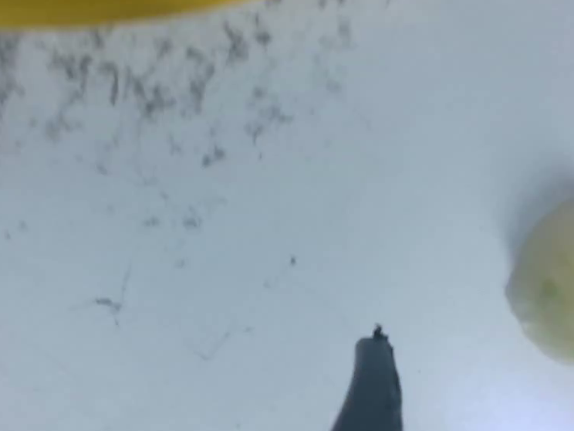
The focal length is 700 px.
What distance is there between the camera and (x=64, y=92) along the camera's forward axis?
178 mm

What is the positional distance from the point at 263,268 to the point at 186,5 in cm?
9.2

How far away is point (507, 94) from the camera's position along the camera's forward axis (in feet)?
0.602

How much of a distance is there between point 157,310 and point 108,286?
1.5 centimetres

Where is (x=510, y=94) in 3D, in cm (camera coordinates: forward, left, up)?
(18.4, -5.9, 3.2)

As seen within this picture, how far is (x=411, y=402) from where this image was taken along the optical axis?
20.9 cm

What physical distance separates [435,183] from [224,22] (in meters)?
0.070

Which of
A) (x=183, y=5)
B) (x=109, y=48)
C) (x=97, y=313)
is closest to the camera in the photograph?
(x=183, y=5)

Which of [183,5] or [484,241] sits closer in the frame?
[183,5]

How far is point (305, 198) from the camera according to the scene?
0.619 ft

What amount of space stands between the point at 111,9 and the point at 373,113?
0.270 feet

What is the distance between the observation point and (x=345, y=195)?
0.621ft

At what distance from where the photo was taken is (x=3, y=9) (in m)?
0.121

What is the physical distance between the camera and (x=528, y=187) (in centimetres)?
19.1

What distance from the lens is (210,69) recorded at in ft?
0.584

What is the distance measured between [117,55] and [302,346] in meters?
0.094

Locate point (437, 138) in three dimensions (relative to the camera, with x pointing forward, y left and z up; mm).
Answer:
(186, -40, 20)

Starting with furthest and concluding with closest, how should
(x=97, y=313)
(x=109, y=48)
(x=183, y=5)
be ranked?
(x=97, y=313), (x=109, y=48), (x=183, y=5)

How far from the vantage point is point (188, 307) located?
0.644 feet

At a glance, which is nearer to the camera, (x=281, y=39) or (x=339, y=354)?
(x=281, y=39)

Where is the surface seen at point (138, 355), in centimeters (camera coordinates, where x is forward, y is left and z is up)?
(20.0, 4.2, -4.0)
